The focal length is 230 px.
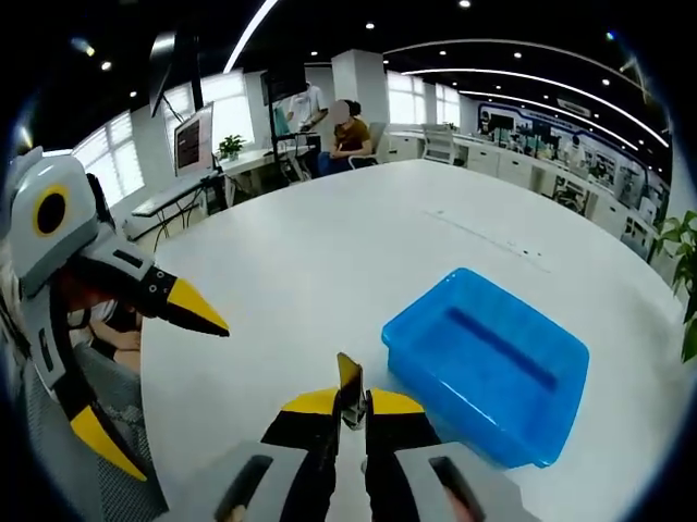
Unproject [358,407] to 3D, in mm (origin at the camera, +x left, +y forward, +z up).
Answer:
(-3, 91, -59)

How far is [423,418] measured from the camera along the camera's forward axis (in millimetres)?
70

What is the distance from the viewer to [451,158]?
226.7 centimetres

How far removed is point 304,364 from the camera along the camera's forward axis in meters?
0.203

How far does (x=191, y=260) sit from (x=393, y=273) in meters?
0.387

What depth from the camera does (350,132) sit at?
1784 millimetres

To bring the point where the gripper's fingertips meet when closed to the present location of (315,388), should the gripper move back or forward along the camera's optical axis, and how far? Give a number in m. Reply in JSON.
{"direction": "forward", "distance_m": 0.057}

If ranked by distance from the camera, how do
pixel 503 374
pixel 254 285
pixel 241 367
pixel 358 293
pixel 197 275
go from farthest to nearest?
pixel 197 275
pixel 254 285
pixel 358 293
pixel 241 367
pixel 503 374

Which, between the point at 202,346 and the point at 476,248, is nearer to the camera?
the point at 202,346

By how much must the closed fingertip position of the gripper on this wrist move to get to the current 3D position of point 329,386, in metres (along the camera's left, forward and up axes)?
(0.023, 0.059, -0.035)

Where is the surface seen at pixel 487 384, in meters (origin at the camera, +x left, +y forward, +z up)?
(-0.122, 0.164, -0.098)

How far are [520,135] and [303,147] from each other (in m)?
4.835

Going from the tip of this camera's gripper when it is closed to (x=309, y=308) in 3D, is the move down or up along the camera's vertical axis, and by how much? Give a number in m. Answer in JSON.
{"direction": "up", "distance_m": 0.024}

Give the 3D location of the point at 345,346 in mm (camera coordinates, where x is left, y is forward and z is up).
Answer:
(6, 218, -69)

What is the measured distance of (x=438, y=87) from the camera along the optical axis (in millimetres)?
3989

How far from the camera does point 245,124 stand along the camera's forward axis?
3.256 meters

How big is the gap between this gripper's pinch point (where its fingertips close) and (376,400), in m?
0.041

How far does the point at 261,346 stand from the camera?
0.221 metres

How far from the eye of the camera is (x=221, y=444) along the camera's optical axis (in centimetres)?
13.4

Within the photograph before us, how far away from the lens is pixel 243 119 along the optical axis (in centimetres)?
317.6

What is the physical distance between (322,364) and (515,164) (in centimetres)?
251.9

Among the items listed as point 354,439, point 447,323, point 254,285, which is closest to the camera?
point 354,439

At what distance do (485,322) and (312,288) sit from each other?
0.208 m

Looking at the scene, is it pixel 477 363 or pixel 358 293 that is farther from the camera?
pixel 358 293

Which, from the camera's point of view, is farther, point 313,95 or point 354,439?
point 313,95

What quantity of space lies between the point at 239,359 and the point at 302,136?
7.247 ft

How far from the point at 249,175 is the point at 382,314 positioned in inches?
112.83
